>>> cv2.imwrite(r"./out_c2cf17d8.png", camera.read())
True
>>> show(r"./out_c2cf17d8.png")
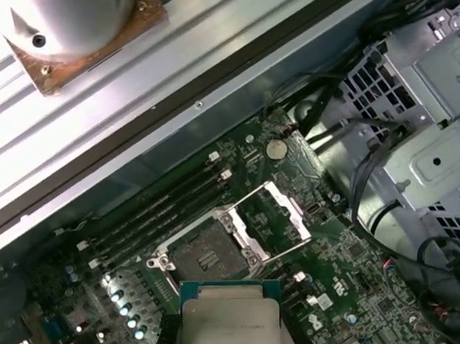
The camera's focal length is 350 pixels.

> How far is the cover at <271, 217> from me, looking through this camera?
34.0 cm
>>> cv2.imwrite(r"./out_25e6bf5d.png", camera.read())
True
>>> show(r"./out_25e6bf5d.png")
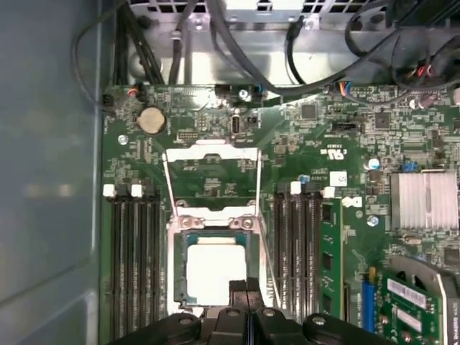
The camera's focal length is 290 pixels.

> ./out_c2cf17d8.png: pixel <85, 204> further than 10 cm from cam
yes
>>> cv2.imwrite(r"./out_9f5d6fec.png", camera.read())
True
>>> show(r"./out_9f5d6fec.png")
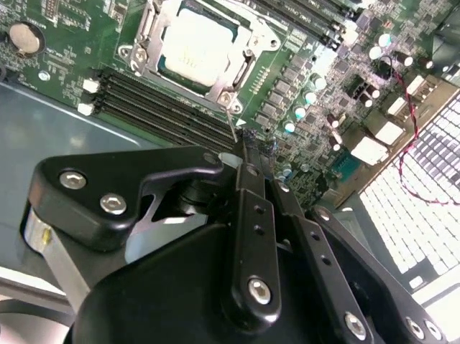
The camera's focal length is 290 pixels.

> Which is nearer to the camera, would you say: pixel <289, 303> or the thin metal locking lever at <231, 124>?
pixel <289, 303>
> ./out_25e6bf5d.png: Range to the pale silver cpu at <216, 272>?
21.0 cm
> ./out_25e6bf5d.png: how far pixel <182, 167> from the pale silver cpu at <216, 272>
8.3 cm
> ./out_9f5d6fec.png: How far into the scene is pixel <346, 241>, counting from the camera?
10.3 cm
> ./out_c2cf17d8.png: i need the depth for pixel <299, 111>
37.0 cm
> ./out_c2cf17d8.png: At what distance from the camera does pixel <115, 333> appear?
32.0 cm
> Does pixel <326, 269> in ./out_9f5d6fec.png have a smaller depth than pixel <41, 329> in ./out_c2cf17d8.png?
yes
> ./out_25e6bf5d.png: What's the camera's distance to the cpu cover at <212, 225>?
21.5 cm
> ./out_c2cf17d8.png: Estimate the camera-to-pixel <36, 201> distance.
18.6 cm
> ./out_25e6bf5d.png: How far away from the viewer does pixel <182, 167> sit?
22.3 cm
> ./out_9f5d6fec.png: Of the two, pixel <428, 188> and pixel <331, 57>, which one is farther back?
pixel <331, 57>
